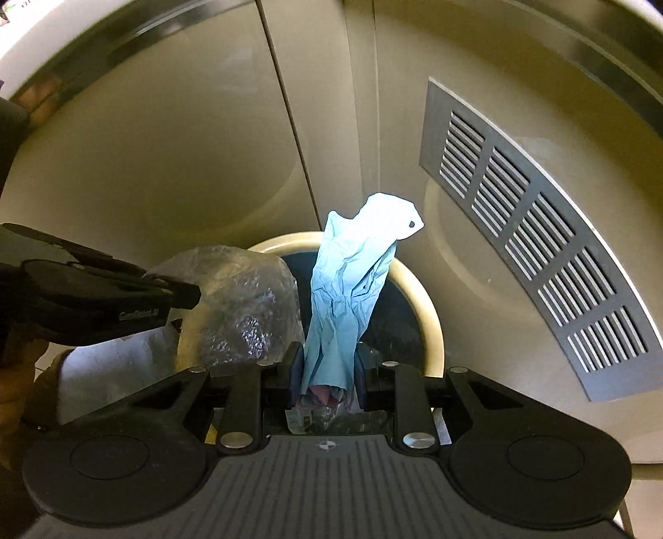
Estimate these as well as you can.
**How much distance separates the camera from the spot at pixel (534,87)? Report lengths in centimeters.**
10.0 centimeters

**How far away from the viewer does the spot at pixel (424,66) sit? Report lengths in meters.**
0.162 meters

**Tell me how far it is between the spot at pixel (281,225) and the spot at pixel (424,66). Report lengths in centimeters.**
27.9 centimeters

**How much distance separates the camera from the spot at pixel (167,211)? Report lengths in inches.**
11.3 inches

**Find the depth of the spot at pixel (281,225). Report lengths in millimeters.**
402 millimeters

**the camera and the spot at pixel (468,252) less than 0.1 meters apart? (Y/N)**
N

